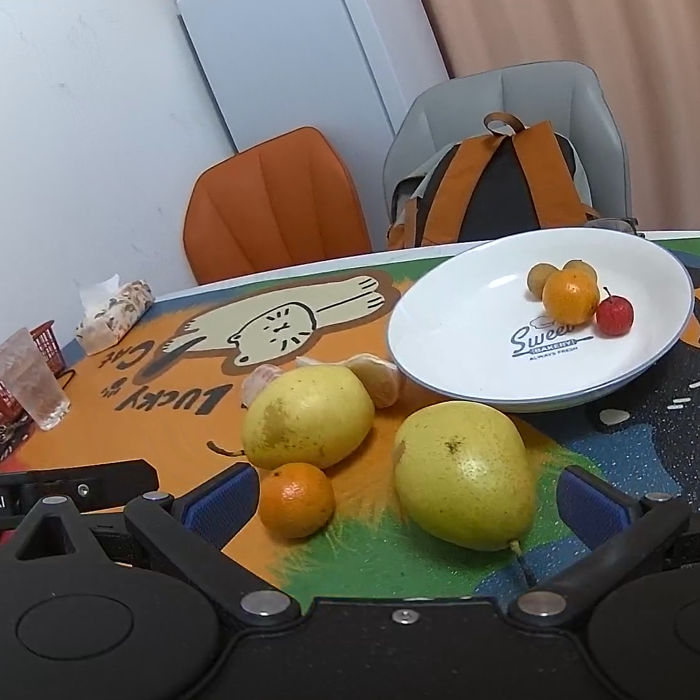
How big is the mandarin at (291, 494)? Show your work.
Real span ≈ 4.1 cm
Edges: (278, 468), (313, 535)
Apparent span = √((313 - 278)² + (535 - 468)²) = 76 px
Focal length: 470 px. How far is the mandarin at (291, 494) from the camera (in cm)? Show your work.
Distance = focal length · real span / apparent span = 470 · 4.1 / 76 = 25.4 cm
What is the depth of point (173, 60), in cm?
100.4
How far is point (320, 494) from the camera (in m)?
0.241
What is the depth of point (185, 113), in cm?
106.8
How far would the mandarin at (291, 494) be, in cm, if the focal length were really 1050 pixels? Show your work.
Distance = focal length · real span / apparent span = 1050 · 4.1 / 76 = 56.6 cm
